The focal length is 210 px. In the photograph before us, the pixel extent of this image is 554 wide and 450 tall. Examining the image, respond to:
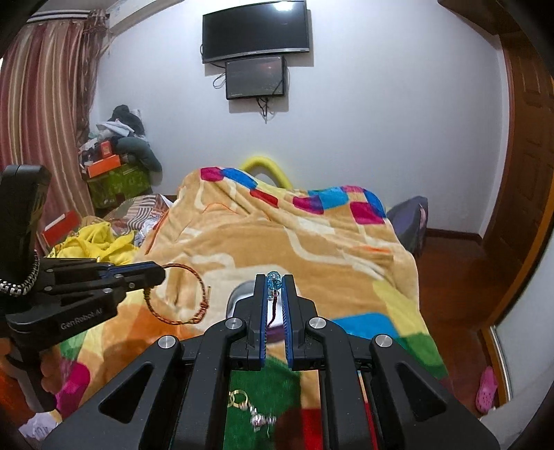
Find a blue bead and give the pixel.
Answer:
[274,281]

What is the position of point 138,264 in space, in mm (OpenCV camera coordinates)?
(-118, 32, 164)

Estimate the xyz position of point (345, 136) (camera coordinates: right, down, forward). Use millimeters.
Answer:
(498, -614, 1268)

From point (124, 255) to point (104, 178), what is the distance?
3.911 feet

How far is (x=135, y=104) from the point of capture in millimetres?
1377

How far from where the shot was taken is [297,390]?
184mm

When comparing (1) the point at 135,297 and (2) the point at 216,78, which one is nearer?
(1) the point at 135,297

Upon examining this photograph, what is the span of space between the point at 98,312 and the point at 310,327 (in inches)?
4.38

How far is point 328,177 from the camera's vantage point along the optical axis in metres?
1.438

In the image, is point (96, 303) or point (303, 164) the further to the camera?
point (303, 164)

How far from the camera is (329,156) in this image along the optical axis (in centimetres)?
136.4

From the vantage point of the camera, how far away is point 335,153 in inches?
52.75

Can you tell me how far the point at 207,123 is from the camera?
140.0 cm

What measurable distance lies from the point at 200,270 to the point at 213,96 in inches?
55.20

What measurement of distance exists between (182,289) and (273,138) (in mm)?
1285

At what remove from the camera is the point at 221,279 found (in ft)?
1.191

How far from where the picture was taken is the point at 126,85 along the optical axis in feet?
4.223

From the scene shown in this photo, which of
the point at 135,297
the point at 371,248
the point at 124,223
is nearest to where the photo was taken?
the point at 135,297
